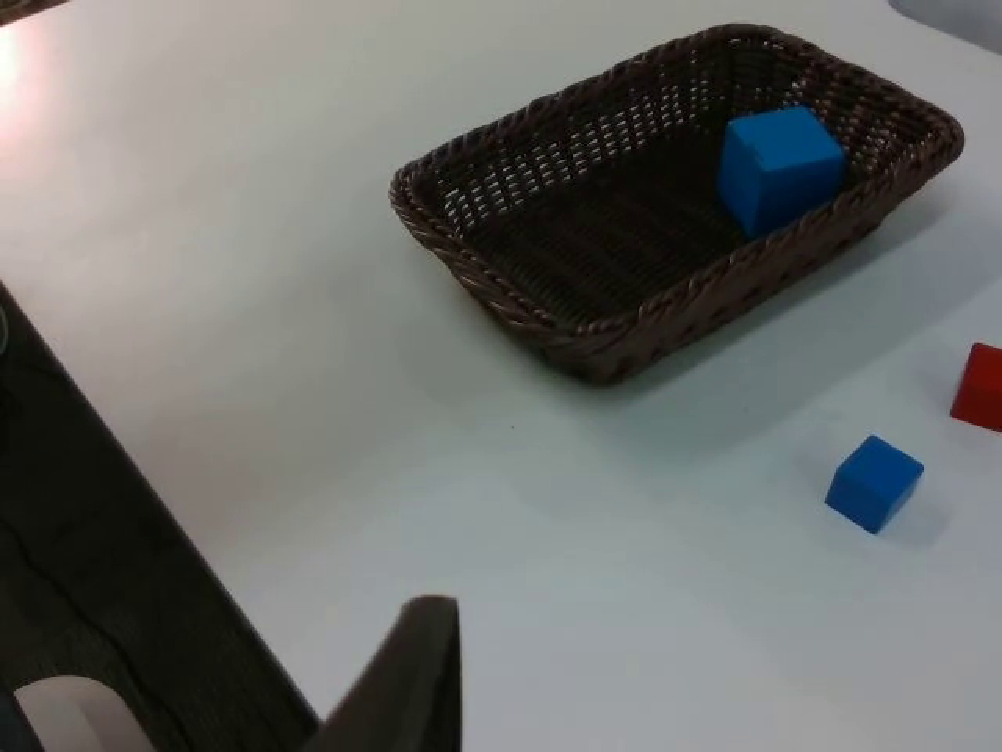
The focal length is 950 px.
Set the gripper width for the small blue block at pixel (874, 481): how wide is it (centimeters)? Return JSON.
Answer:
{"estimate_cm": 3.1}
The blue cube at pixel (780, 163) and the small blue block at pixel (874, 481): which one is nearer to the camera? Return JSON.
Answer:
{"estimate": "small blue block"}
